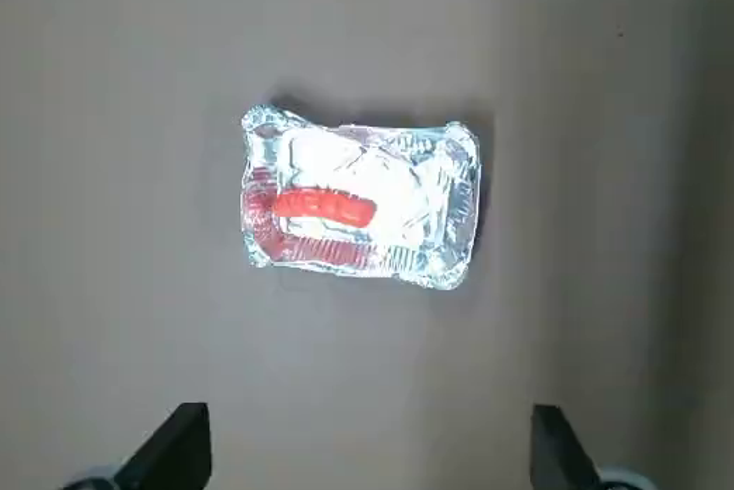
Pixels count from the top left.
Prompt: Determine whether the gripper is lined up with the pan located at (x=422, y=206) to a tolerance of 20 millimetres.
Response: No.

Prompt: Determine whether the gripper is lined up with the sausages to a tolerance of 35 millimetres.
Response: No.

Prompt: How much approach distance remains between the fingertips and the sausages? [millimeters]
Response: 395

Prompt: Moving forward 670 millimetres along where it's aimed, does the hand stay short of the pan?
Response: No.

